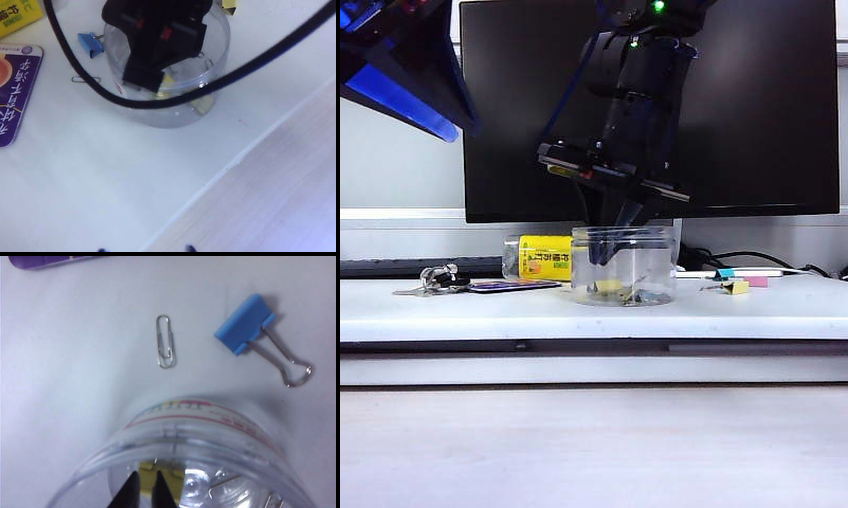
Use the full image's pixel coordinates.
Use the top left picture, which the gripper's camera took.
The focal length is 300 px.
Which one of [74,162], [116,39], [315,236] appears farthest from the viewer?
[315,236]

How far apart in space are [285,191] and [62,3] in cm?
31.2

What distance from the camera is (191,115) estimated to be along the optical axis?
0.277 meters

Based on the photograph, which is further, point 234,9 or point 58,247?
point 234,9

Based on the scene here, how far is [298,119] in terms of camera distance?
0.338 metres

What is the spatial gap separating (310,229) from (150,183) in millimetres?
165

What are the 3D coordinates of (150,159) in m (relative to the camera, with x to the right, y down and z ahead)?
(-0.015, 0.029, 0.259)

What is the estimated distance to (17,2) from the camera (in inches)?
11.53

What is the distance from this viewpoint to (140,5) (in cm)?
16.7

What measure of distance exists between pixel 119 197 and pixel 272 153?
173 millimetres

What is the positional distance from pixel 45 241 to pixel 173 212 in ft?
0.329

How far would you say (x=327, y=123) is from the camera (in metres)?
0.335

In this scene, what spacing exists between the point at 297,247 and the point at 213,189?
95 millimetres

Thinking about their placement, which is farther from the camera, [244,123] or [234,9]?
[234,9]

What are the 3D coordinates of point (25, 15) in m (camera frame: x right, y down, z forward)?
(-0.141, -0.109, 0.308)

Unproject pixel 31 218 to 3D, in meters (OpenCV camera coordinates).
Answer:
(-0.107, 0.073, 0.240)

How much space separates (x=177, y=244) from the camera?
0.283m

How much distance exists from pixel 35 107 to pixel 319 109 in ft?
0.989

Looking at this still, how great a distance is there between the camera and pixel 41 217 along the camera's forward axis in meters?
0.240

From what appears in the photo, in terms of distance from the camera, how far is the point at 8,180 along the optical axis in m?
0.254

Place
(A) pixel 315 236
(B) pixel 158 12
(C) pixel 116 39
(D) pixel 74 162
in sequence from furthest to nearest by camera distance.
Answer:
(A) pixel 315 236 → (D) pixel 74 162 → (C) pixel 116 39 → (B) pixel 158 12

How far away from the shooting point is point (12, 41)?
31.8 centimetres
